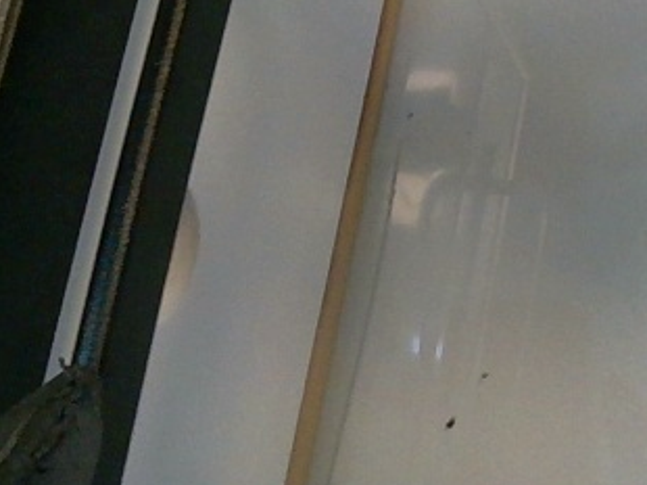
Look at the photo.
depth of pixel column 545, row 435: 10.6 inches
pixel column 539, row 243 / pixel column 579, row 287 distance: 0.8 inches
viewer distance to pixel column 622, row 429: 10.3 inches
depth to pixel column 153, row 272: 5.7 inches
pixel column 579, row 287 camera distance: 10.8 inches
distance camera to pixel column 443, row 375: 11.4 inches
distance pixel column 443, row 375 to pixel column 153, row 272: 6.5 inches
